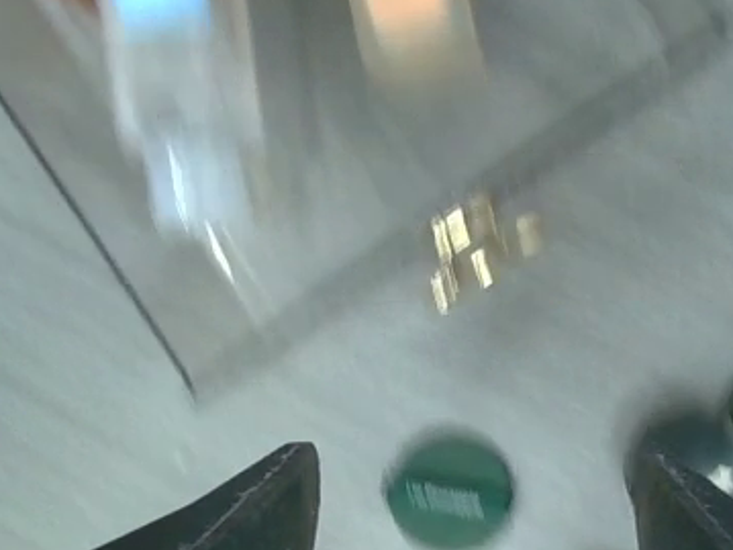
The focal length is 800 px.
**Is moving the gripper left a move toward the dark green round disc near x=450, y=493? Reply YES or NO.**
YES

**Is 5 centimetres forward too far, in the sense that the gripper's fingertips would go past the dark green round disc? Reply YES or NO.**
NO

